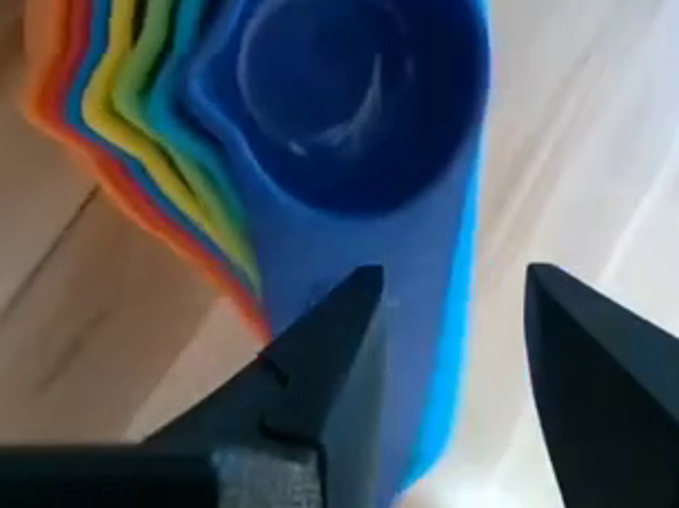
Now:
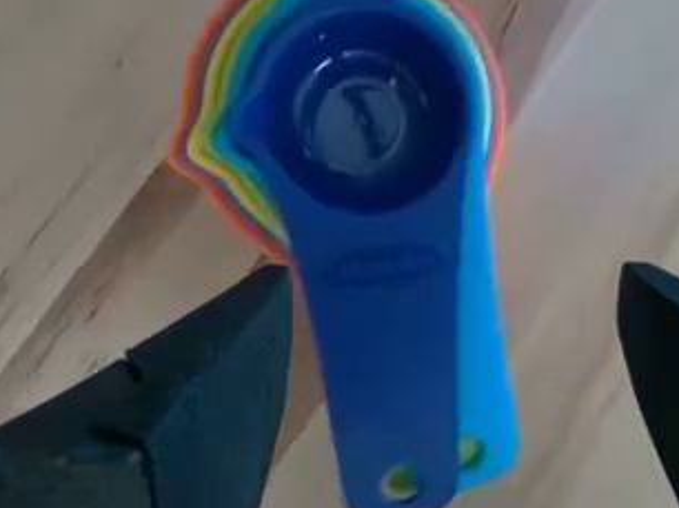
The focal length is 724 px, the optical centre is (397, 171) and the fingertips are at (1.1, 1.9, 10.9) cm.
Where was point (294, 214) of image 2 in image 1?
[269, 226]
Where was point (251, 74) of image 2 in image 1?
out of view
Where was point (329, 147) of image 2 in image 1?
[272, 110]
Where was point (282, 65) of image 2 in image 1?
out of view
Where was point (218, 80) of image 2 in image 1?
out of view
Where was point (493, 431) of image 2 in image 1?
[435, 439]
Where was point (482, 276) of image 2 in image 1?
[461, 295]
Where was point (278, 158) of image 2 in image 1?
[247, 140]
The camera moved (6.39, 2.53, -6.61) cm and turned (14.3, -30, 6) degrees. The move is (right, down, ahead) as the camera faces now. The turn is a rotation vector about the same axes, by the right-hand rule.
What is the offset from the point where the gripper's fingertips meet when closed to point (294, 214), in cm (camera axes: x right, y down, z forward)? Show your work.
Match in image 1: (269, 226)
Lens distortion: small
Corrected for the turn = (269, 226) rotated by (-14.3, 30, -6) degrees = (684, 420)
Disparity in x = 684 − 294 = 390 px
Pixels from centre = 684 − 397 = 287 px
Depth = (focal length × move right − pixels from centre × move ahead) ÷ disparity = (724 × 6.39 − 287 × (-6.61)) ÷ 390 = (4626.36 − (-1897.07)) ÷ 390 = 6523.43 ÷ 390 = 16.7 cm
Right of the camera = (x − centre x) × depth ÷ focal length = (294 − 397) × 16.7 ÷ 724 = -2.4 cm
Down from the camera = (y − centre y) × depth ÷ focal length = (214 − 171) × 16.7 ÷ 724 = 1.0 cm
Offset = (right, down, depth) − fingertips = (-2.4, 1.0, 16.7) − (1.1, 1.9, 10.9) = (-3.5, -0.9, 5.8) cm
Between the fingers? no
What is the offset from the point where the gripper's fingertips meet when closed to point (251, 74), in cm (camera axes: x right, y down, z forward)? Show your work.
Match in image 1: out of view, so can't triangulate
Estimated depth ≈ 17.5 cm
Right of the camera = (x − centre x) × depth ÷ focal length = (251 − 397) × 17.5 ÷ 724 = -3.5 cm
Down from the camera = (y − centre y) × depth ÷ focal length = (74 − 171) × 17.5 ÷ 724 = -2.3 cm
Offset = (right, down, depth) − fingertips = (-3.5, -2.3, 17.5) − (1.1, 1.9, 10.9) = (-4.6, -4.2, 6.6) cm
Between the fingers? no
